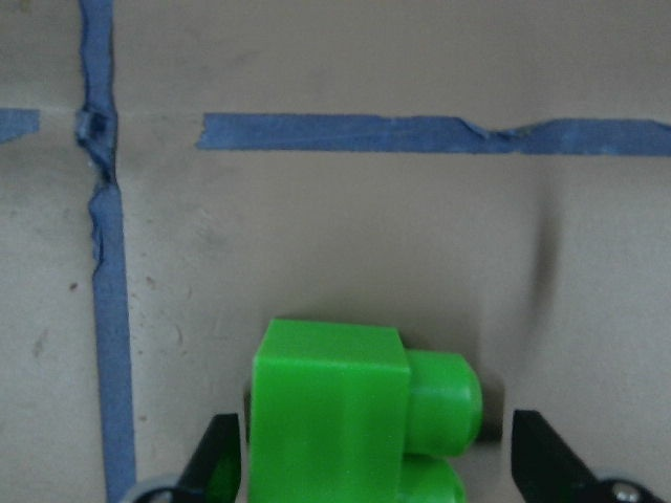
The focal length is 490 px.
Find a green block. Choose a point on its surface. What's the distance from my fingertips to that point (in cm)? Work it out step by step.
Where the fingertips would meet: pixel (373, 427), depth ≈ 16.0 cm
Green block: pixel (339, 390), depth ≈ 11.5 cm
Forward = object depth − fingertip depth = 11.5 − 16.0 = -4.5 cm
Right of the fingertips ≈ -1.1 cm
Down from the fingertips ≈ -2.5 cm
Total distance = √(forward² + right² + down²) = √((-4.5)² + (-1.1)² + (-2.5)²) = 5.3 cm
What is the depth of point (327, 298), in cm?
14.6
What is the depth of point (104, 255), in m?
0.144
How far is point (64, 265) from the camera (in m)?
0.145
